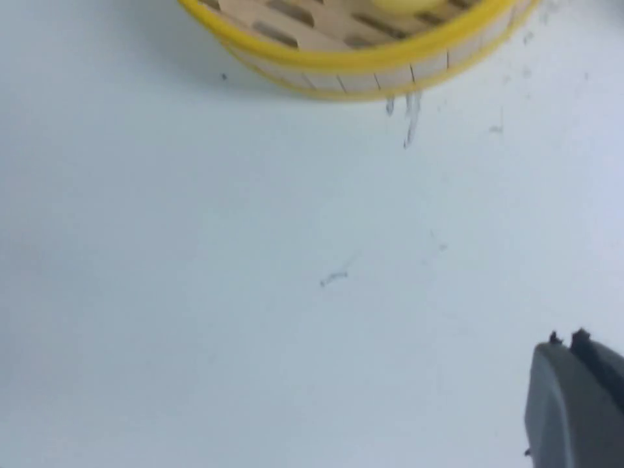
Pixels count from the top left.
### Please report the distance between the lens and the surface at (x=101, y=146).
It's about 14.7 inches away.

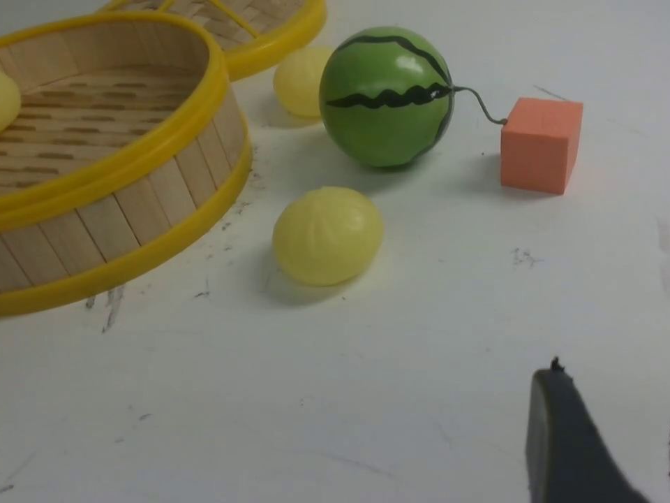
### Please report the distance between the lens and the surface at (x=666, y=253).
It's about 11.3 inches away.

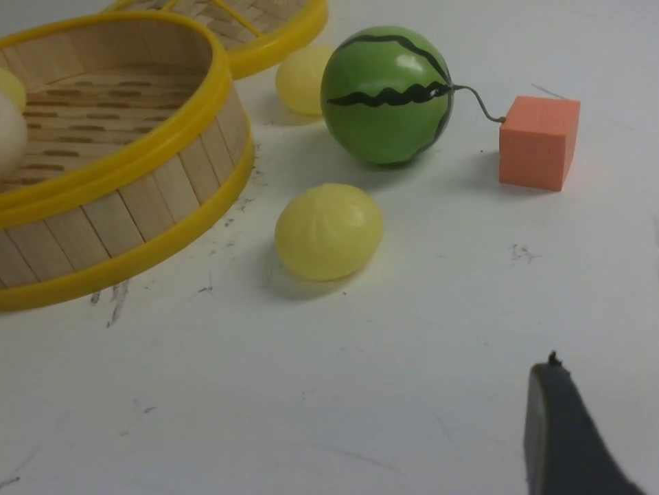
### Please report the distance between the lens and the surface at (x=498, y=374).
It's about 10.0 inches away.

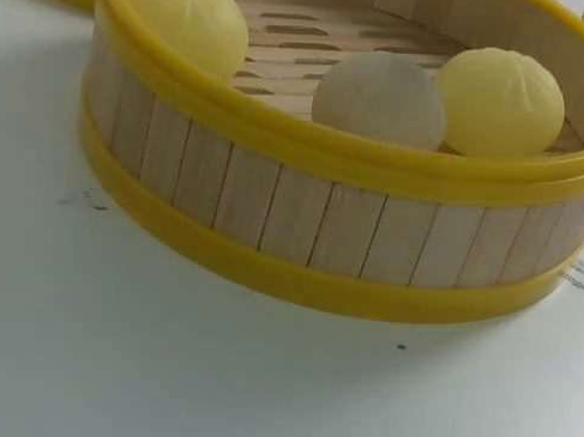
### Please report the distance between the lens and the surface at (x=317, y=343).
It's about 14.6 inches away.

